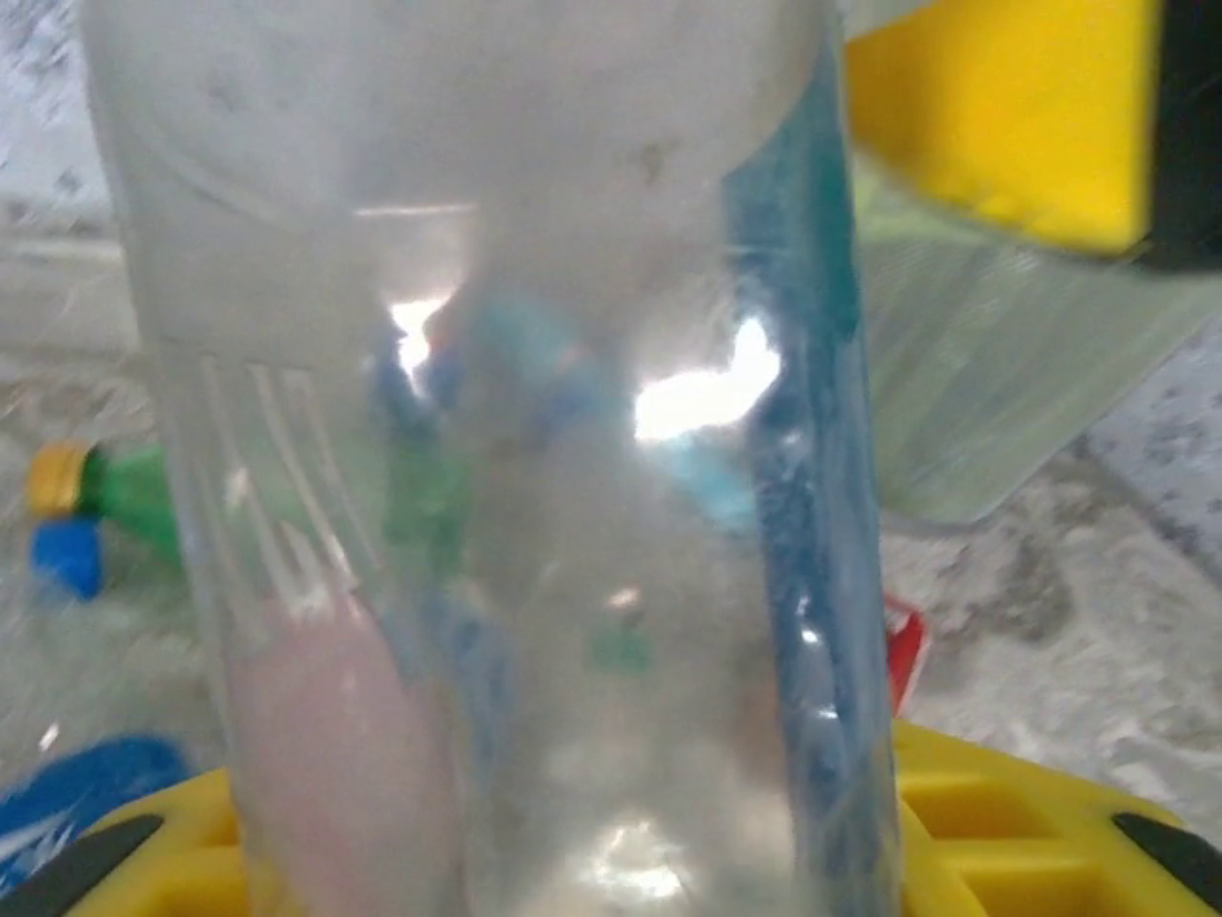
The image puts the yellow cap at (52, 482) at a depth of twenty-seven centimetres.
To grasp the yellow cap at (52, 482), the gripper must open about two centimetres.
Tip to tip, the yellow cap at (52, 482) measures about three centimetres.
